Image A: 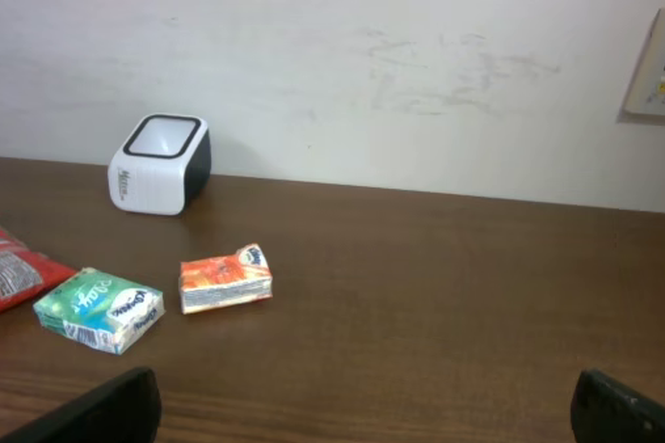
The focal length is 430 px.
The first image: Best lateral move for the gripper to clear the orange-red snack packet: right.
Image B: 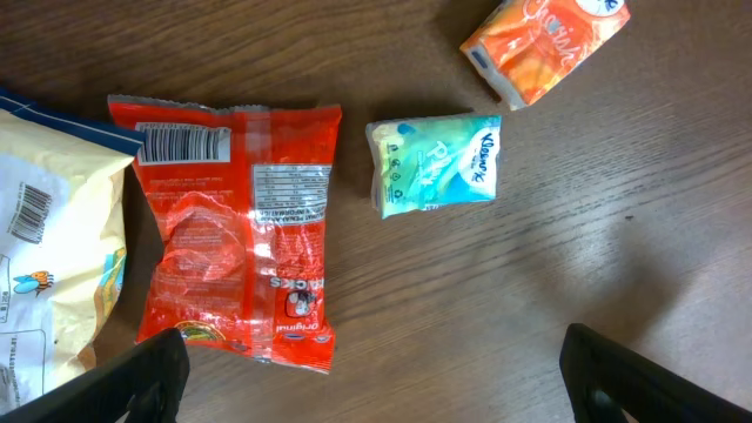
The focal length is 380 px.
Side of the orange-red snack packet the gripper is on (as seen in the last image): right
